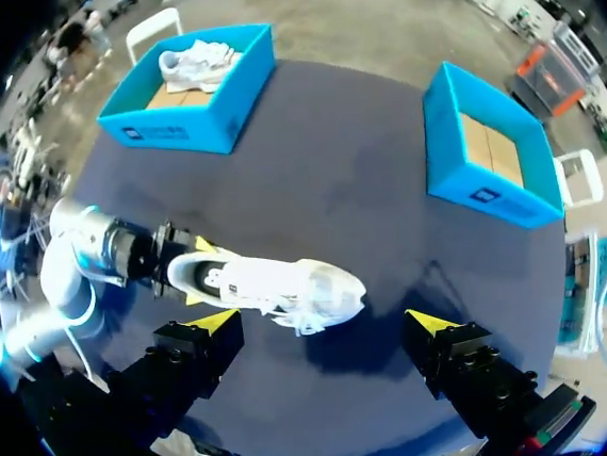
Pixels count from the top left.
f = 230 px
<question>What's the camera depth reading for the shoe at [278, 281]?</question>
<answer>Its depth is about 28.3cm.</answer>
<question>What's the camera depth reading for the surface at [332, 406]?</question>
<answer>Its depth is about 31.6cm.</answer>
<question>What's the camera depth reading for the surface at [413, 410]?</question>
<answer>Its depth is about 30.2cm.</answer>
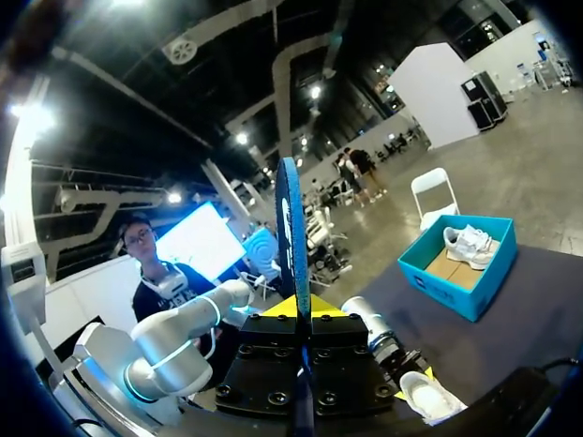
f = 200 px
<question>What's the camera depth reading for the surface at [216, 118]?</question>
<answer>Its depth is about 489.7cm.</answer>
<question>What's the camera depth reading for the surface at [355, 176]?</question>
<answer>Its depth is about 499.1cm.</answer>
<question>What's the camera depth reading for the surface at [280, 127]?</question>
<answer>Its depth is about 661.0cm.</answer>
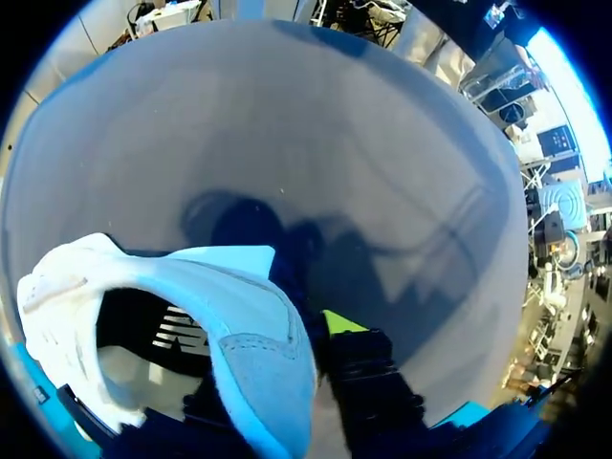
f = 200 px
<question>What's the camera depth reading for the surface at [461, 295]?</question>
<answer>Its depth is about 19.0cm.</answer>
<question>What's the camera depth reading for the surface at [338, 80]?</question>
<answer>Its depth is about 17.2cm.</answer>
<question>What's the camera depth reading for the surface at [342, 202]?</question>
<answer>Its depth is about 16.1cm.</answer>
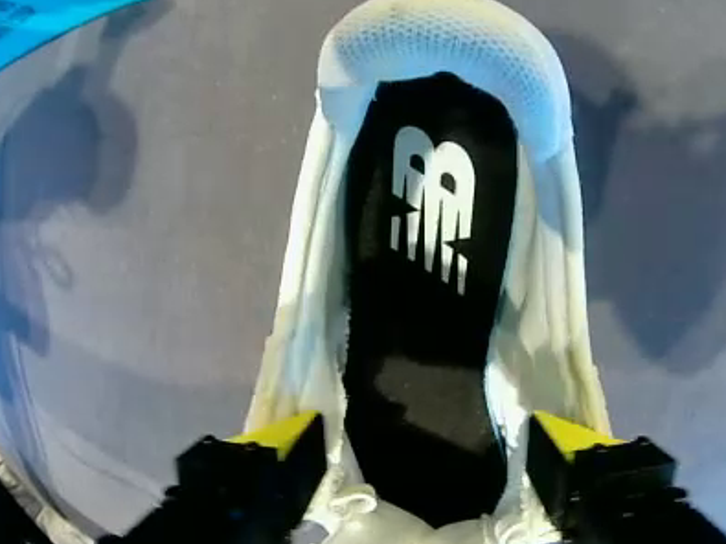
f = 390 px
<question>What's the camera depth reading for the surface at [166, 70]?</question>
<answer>Its depth is about 17.6cm.</answer>
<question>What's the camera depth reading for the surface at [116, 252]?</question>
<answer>Its depth is about 21.4cm.</answer>
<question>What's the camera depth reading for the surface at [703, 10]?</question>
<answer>Its depth is about 10.9cm.</answer>
